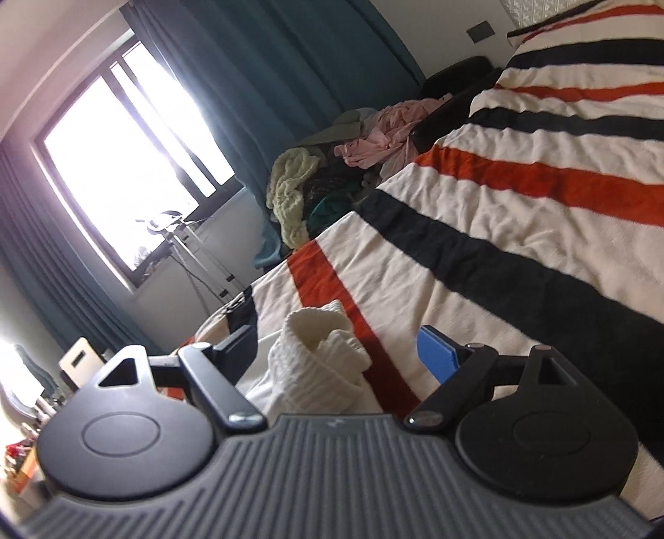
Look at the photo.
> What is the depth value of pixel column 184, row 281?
About 5.8 ft
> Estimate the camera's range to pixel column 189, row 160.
About 5.7 ft
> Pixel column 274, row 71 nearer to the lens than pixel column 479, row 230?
No
